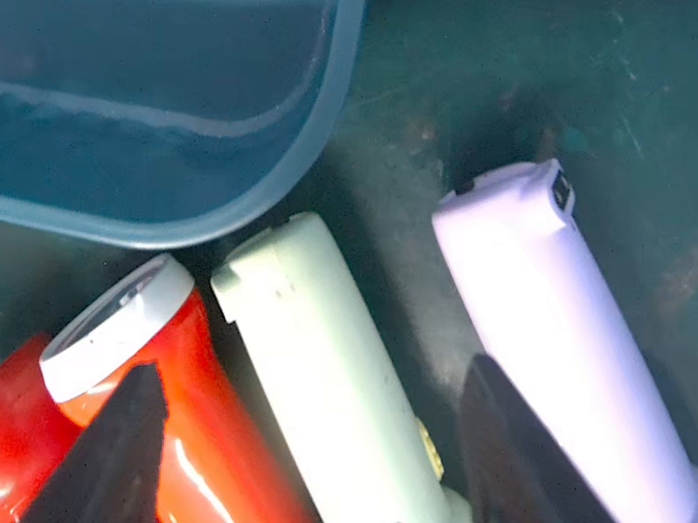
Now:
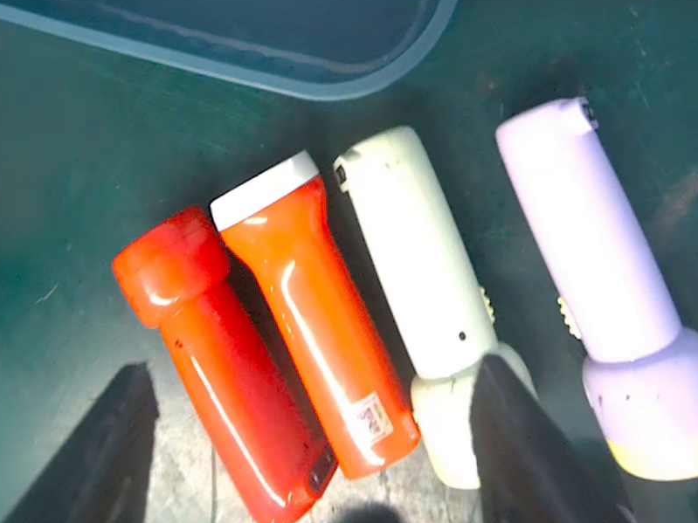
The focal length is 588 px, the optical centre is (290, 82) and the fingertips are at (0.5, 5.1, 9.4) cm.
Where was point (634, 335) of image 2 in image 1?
out of view
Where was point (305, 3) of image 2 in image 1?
[160, 36]
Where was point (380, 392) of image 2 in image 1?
out of view
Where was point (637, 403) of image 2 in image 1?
out of view
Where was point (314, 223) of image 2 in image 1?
[187, 367]
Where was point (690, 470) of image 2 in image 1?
out of view
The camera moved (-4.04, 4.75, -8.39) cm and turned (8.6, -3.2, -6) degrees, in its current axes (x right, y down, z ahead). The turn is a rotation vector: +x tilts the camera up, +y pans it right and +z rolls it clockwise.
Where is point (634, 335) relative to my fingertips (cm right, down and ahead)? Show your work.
Same point in image 1: out of view, so can't triangulate
Estimated depth ~ 20.8 cm
Right of the camera ~ 12.2 cm
Down from the camera ~ 8.4 cm
From the fingertips = (right, down, depth) - fingertips = (12.2, 8.4, 20.8) - (0.5, 5.1, 9.4) = (11.7, 3.3, 11.4) cm
Would the fingertips close on that exact spot? no
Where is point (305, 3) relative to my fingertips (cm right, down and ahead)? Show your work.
Same point in image 1: (160, 36)
Lens distortion: small
Without the rotation = (160, 36) rotated by (-8.6, 3.2, 6) degrees = (195, 113)
Disparity in x = 195 - 305 = -110 px
Pixels from centre = 195 - 290 = -95 px
Depth = (focal length * move right - pixels from centre * move ahead) / disparity = (588 * (-4.04) - (-95) * (-8.39)) / (-110) = (-2375.52 - 797.05) / (-110) = -3172.57 / (-110) = 28.8 cm
Right of the camera ~ 0.7 cm
Down from the camera ~ -3.6 cm
From the fingertips = (right, down, depth) - fingertips = (0.7, -3.6, 28.8) - (0.5, 5.1, 9.4) = (0.2, -8.7, 19.4) cm
Would the fingertips close on that exact spot? no
